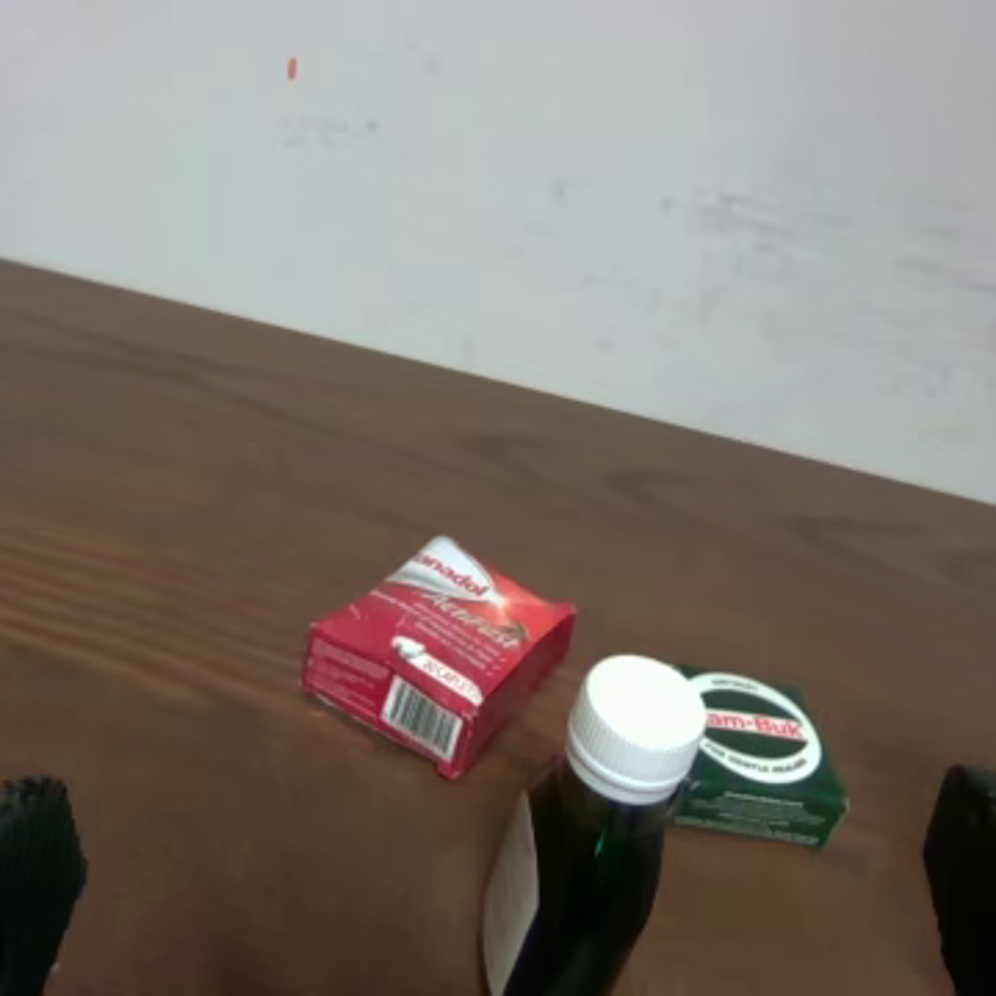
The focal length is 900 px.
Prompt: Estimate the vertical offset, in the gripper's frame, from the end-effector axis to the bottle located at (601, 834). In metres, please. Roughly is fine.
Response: 0.09 m down

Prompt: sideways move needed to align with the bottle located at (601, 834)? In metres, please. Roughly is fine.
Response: 0.03 m right

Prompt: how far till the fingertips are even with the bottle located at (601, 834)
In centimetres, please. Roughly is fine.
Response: about 8 cm

